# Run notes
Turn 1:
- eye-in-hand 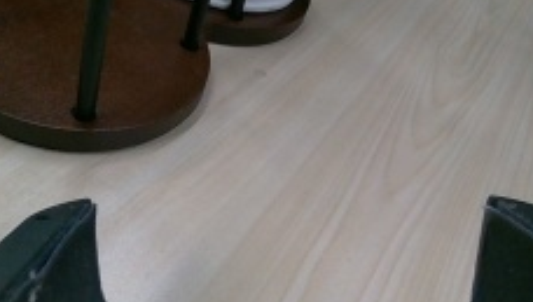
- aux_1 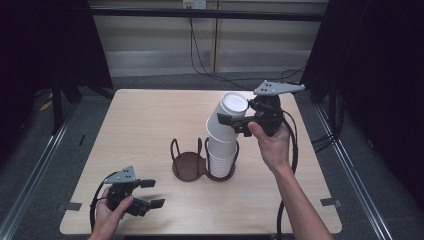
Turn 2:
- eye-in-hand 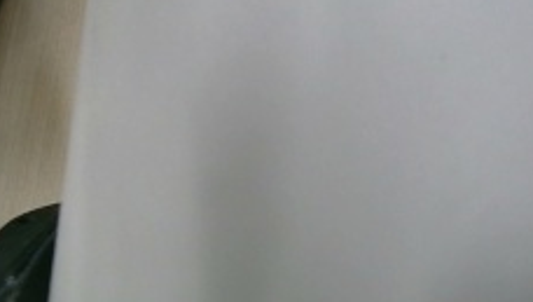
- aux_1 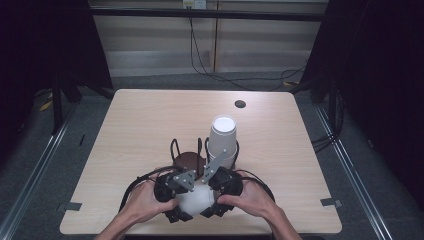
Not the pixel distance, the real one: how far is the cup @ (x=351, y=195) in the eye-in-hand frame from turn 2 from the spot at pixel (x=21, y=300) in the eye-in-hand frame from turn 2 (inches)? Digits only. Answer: 1.8
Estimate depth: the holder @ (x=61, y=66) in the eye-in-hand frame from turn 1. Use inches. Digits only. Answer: 7.4
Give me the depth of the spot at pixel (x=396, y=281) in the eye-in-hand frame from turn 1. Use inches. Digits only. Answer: 7.3
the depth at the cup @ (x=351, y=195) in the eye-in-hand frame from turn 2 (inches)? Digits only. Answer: 2.2
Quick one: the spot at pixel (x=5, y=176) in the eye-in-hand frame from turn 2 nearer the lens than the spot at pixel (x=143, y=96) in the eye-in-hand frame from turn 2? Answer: No.
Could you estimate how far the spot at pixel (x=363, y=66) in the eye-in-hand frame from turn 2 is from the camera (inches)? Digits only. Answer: 2.2
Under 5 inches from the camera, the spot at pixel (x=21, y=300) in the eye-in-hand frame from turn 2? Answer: Yes.
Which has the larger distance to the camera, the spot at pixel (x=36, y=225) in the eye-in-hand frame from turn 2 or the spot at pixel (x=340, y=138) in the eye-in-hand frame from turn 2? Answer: spot at pixel (x=36, y=225) in the eye-in-hand frame from turn 2
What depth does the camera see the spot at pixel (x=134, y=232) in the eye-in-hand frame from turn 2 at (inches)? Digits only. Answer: 2.3
